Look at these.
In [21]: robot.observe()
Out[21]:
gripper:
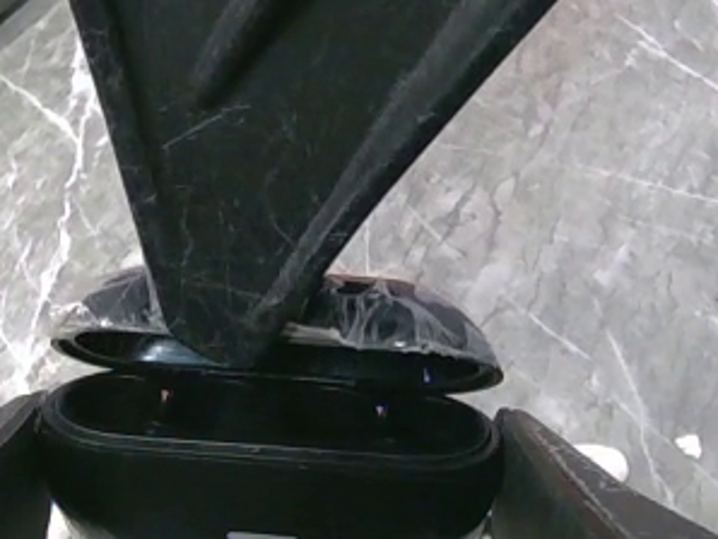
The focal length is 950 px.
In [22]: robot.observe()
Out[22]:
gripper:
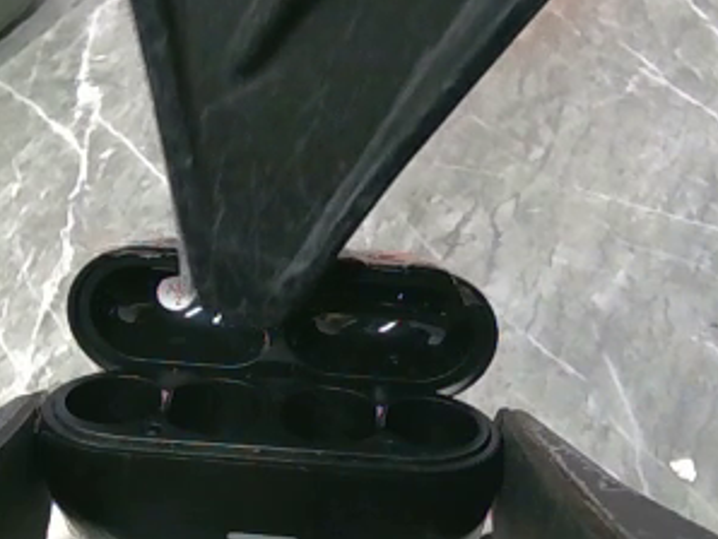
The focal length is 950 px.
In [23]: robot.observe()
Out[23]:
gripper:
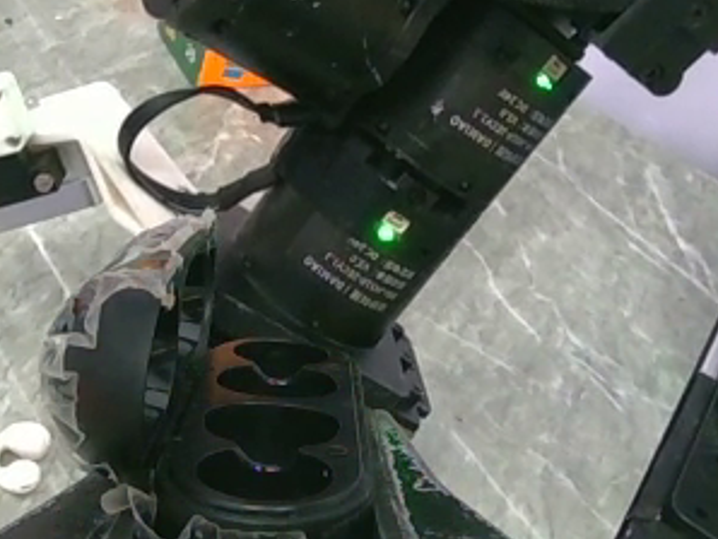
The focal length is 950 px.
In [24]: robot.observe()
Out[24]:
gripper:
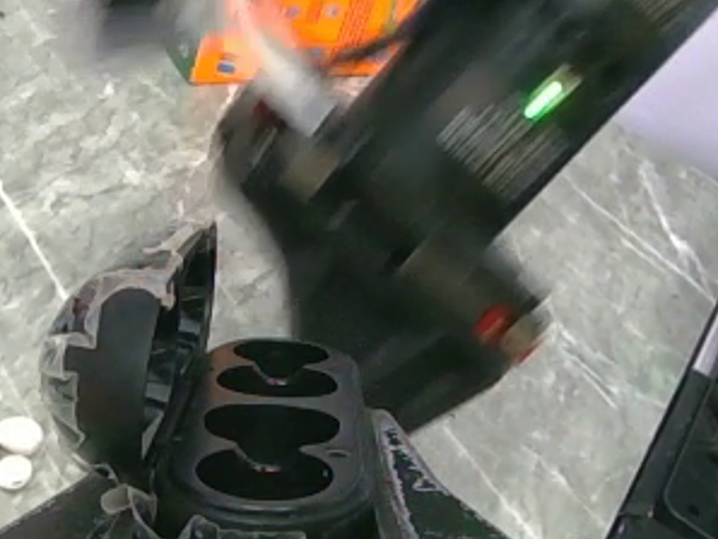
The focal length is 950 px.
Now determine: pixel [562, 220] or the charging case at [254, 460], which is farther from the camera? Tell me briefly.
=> Probably pixel [562, 220].
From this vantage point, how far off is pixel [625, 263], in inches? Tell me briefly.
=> Looks like 23.0 in.
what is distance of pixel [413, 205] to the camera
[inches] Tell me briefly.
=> 9.5 in from the camera.
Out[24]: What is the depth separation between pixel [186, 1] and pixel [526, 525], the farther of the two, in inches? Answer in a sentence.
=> The gap is 7.0 in.
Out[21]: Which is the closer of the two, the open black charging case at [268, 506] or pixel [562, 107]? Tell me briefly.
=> Closer: the open black charging case at [268, 506]
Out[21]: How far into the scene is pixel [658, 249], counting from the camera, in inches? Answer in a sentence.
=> It's roughly 15.6 in from the lens.
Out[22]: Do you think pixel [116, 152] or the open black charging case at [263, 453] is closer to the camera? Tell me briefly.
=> Should be the open black charging case at [263, 453].
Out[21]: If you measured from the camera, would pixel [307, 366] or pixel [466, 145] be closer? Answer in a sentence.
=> Pixel [307, 366] is closest.
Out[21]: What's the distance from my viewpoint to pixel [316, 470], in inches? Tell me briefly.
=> Somewhere near 4.9 in.
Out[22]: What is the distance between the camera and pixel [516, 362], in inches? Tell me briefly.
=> Roughly 14.8 in.
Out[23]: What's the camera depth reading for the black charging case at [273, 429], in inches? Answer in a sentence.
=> That's 4.6 in.
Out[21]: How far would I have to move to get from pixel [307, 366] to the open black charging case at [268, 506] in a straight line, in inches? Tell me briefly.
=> About 0.8 in.
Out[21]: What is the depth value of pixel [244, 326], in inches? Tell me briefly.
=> 4.7 in.
